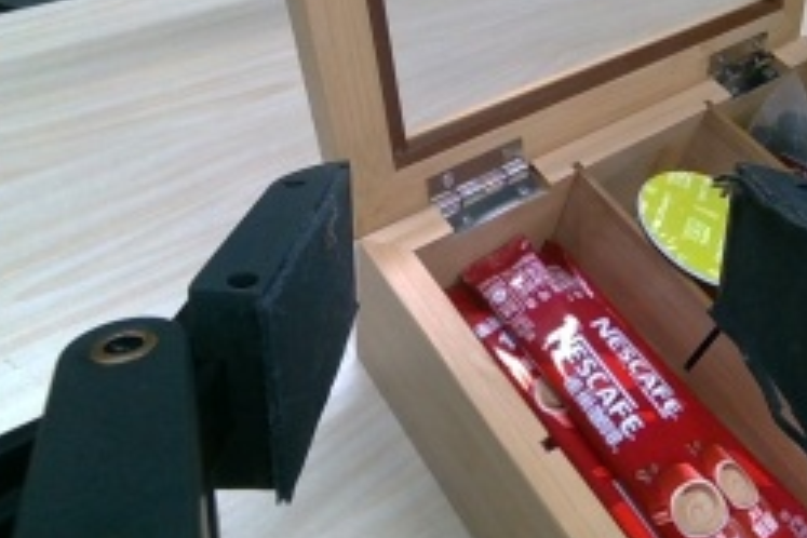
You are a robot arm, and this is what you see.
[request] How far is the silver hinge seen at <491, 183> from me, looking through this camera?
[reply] about 23.3cm
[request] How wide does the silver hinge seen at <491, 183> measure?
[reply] about 1.8cm
